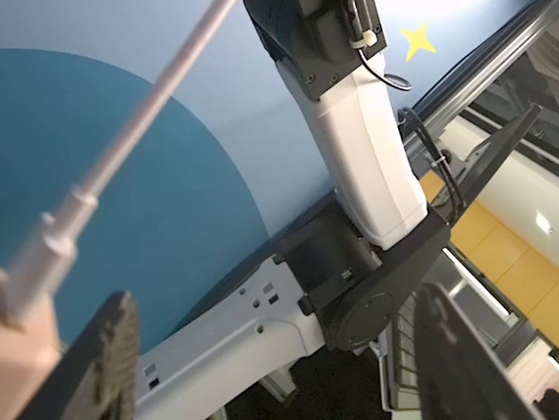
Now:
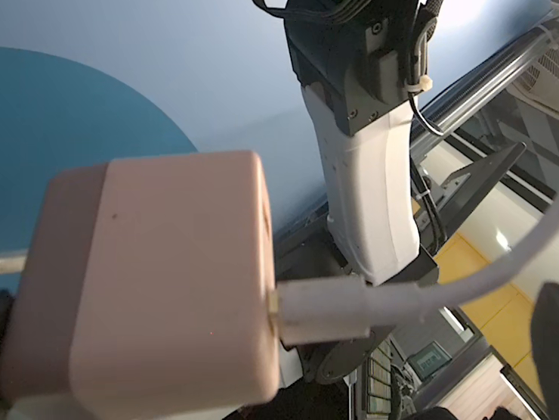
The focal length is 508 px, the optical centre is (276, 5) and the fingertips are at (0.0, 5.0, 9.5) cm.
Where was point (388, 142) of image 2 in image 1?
[362, 104]
